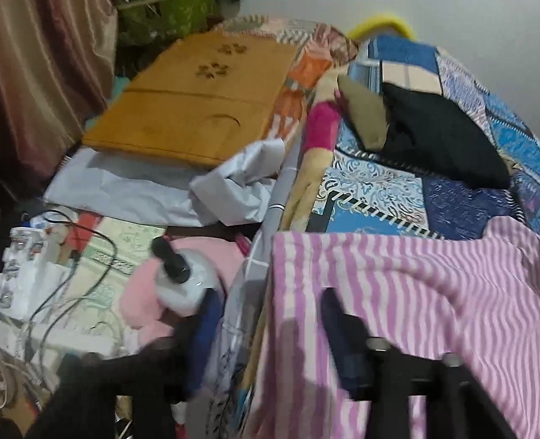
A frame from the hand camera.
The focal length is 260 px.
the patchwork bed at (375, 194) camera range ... 24 centimeters
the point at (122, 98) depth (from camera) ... 43 centimeters
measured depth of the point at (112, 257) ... 35 centimeters
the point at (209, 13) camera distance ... 107 centimeters
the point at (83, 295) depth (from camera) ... 32 centimeters
